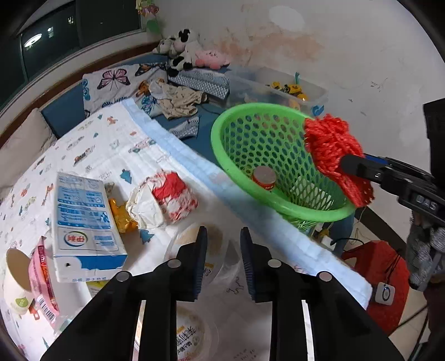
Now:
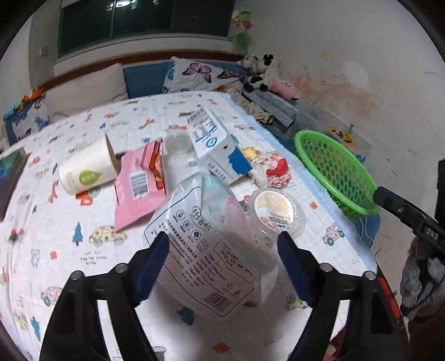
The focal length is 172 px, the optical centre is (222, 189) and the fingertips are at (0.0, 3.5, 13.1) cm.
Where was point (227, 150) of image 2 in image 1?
[73, 266]
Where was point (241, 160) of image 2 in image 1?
[104, 259]
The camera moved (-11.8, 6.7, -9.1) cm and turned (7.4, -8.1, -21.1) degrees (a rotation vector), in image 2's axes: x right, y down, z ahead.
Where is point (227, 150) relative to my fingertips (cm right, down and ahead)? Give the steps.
Match in image 1: (73, 266)
Lens distortion: too large to triangulate
Estimated depth: about 18.0 cm
Right of the camera = (x - centre x) * depth / focal length = (227 - 222) * 18.0 / 172 = 0.5 cm
Down from the camera = (y - centre y) * depth / focal length = (150 - 189) * 18.0 / 172 = -4.1 cm
Offset = (right, down, depth) - fingertips = (0.5, -4.1, 18.0) - (0.0, 3.5, 13.1) = (0.5, -7.6, 4.9) cm
Is that point where the fingertips would close? no
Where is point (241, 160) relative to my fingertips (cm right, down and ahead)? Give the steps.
Match in image 1: (104, 259)
Lens distortion: too large to triangulate
Estimated depth: about 19.7 cm
Right of the camera = (x - centre x) * depth / focal length = (241 - 222) * 19.7 / 172 = 2.2 cm
Down from the camera = (y - centre y) * depth / focal length = (160 - 189) * 19.7 / 172 = -3.3 cm
Offset = (right, down, depth) - fingertips = (2.2, -3.3, 19.7) - (0.0, 3.5, 13.1) = (2.2, -6.8, 6.6) cm
Is that point where the fingertips would close? no
